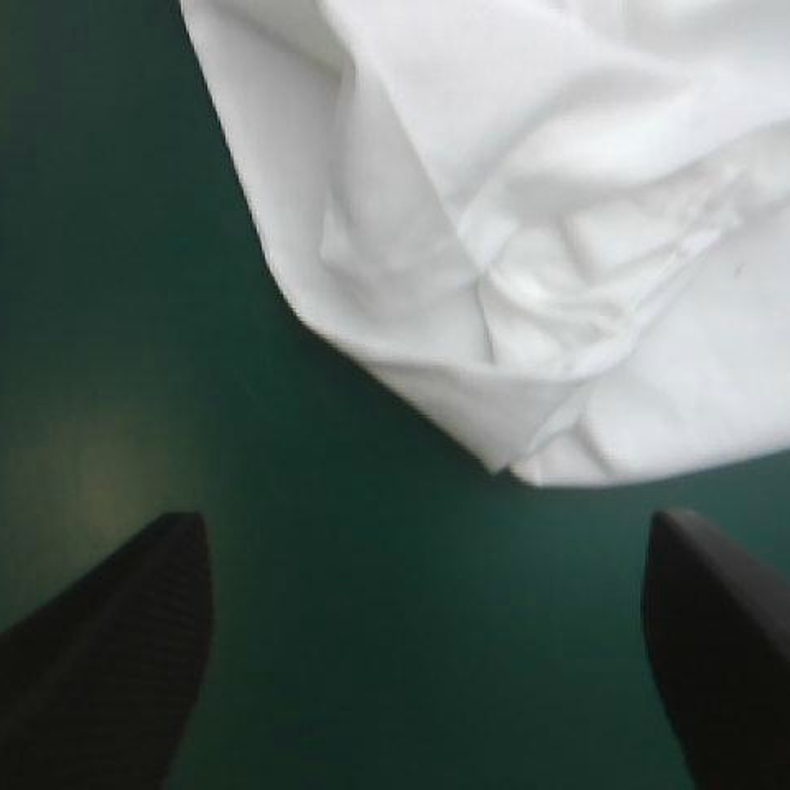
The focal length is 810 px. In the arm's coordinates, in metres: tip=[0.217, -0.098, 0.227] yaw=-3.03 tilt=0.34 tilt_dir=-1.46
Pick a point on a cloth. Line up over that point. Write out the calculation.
Cloth: pixel (637, 239)
Spot straight below the gripper: (428, 441)
Error right in the image ~ 0.069 m
Error up in the image ~ 0.064 m
Image right, in the arm's axes = (cos(yaw), sin(yaw)) = (cos(-3.03), sin(-3.03)) = (-0.994, -0.111)
Image up, in the arm's axes = (-sin(yaw), cos(yaw)) = (0.111, -0.994)
Move = error right * image right + error up * image up = 0.069 * (-0.994, -0.111) + 0.064 * (0.111, -0.994) = (-0.061, -0.071) m
Goal = tip + move = (0.217, -0.098) + (-0.061, -0.071) = (0.156, -0.169) m
Distance to move = sqrt((-0.061)**2 + (-0.071)**2) = 0.094 m
Lined up to begin with (within 0.02 m)? 0.094 >= 0.02, so no
